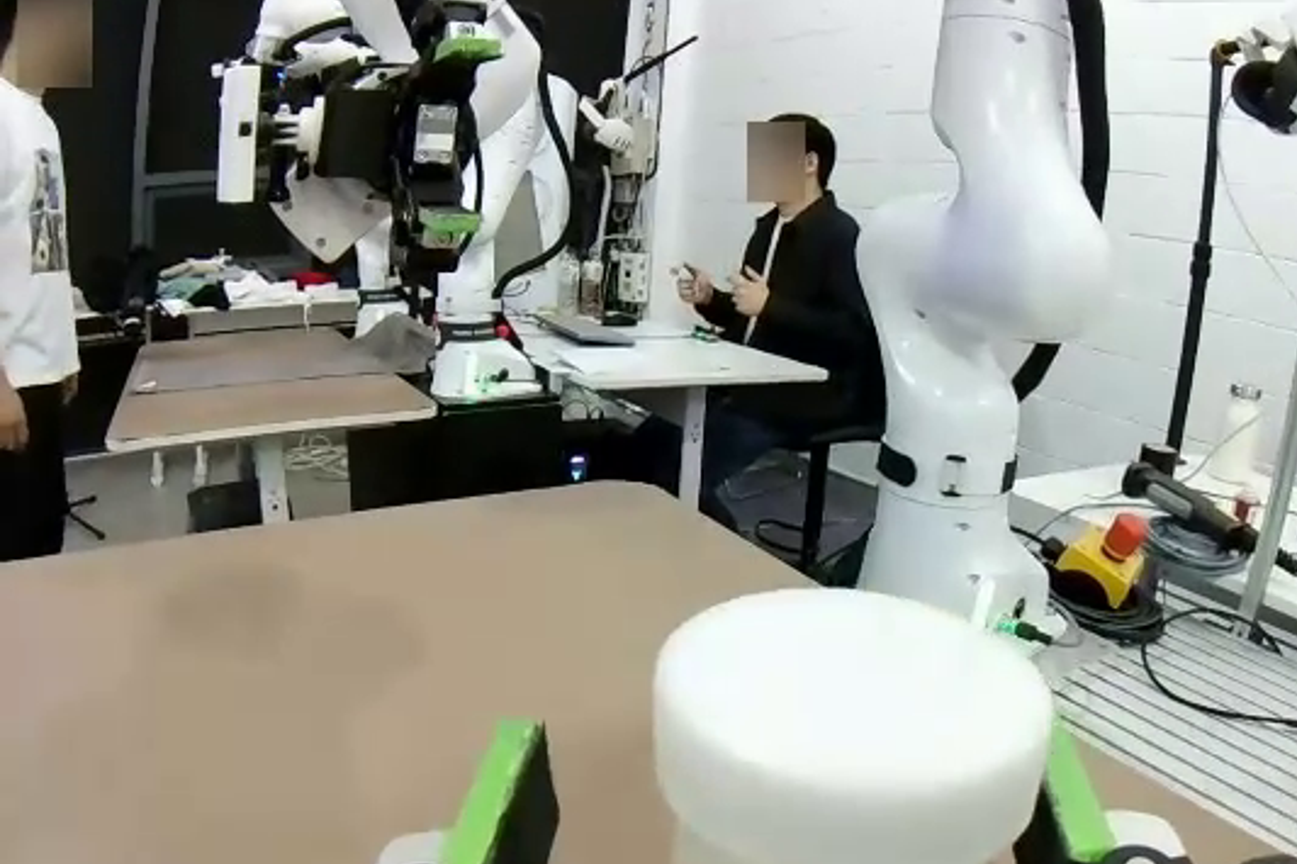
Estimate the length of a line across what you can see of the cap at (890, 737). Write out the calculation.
True size ≈ 4.5 cm
Edge pixels: (655, 737), (1047, 737)
Apparent size = 1047 - 655 = 392 px
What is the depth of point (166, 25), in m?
2.875
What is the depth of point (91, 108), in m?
2.778
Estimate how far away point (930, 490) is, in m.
0.689
